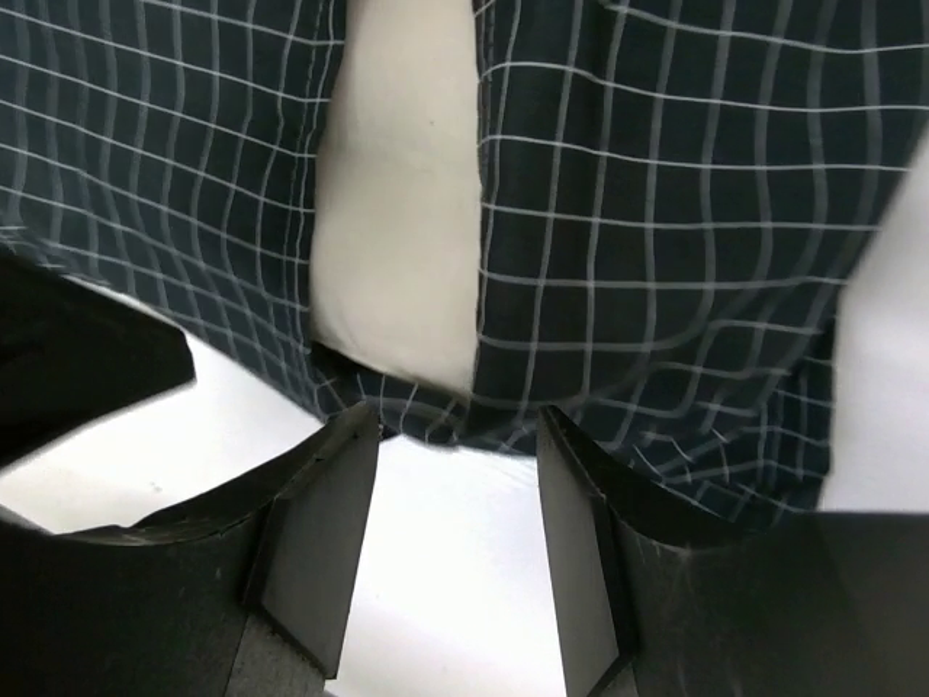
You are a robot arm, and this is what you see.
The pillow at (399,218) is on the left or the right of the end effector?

Left.

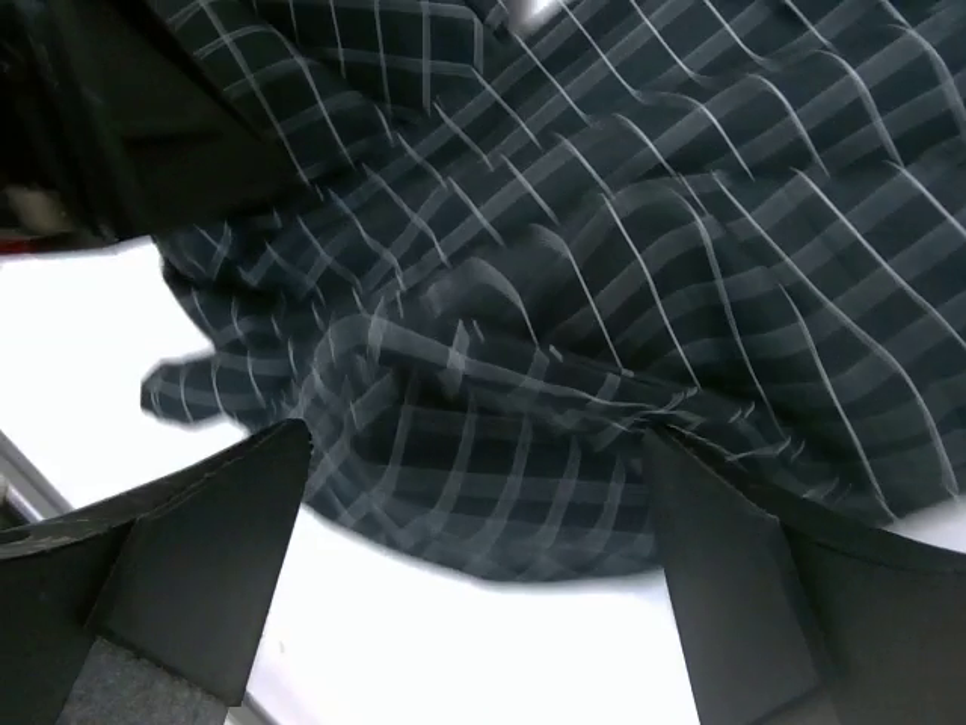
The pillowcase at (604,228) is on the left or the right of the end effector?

Right.

